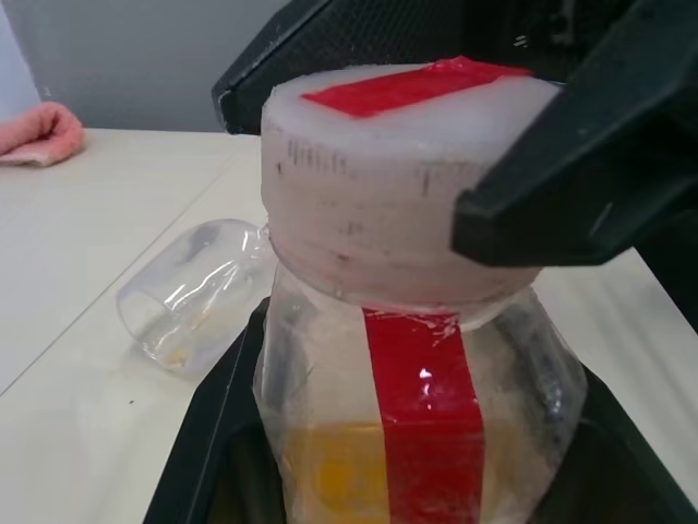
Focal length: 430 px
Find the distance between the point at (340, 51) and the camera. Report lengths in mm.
68

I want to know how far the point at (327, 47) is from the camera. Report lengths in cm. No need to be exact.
7

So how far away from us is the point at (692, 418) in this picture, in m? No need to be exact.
0.22

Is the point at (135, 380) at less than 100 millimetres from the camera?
no

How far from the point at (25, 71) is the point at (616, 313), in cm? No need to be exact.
90

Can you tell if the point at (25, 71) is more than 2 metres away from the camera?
no

